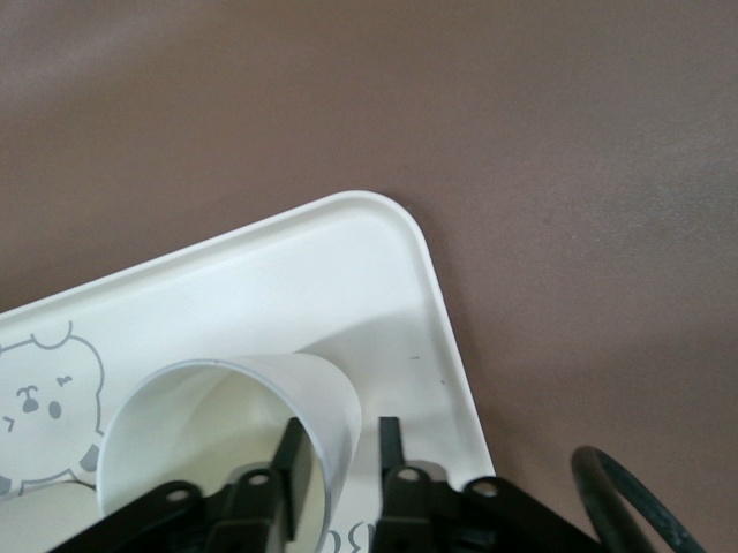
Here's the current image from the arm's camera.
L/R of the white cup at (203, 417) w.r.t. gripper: Left.
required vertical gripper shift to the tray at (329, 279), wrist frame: Up 5 cm.
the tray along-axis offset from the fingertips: 5 cm.
